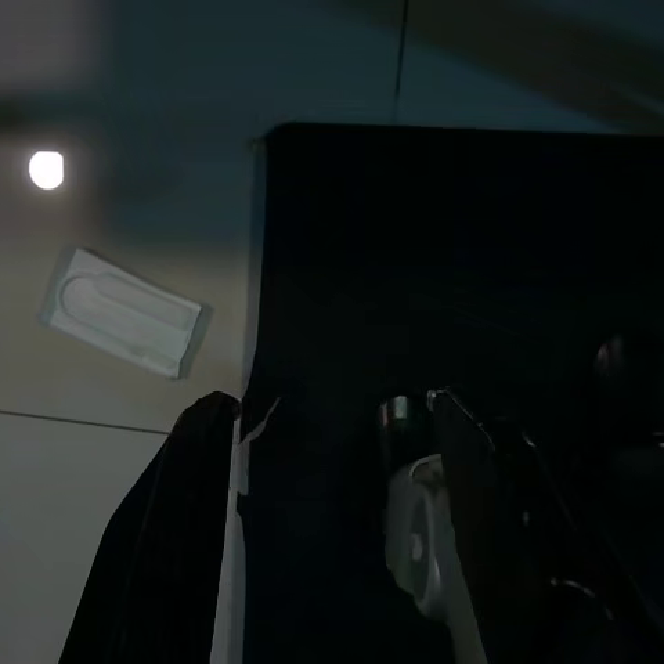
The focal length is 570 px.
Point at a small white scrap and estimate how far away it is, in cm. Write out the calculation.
Location: (100, 305)
Opposite edges: (51, 281), (188, 341)
Apparent span = √((188 - 51)² + (341 - 281)²) = 150 px
True span ≈ 18.8 cm
Depth = focal length × true span / apparent span = 570 × 18.8 / 150 = 71.4 cm
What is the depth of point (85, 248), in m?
0.687
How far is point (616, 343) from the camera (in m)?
0.636
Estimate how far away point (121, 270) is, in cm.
68.4
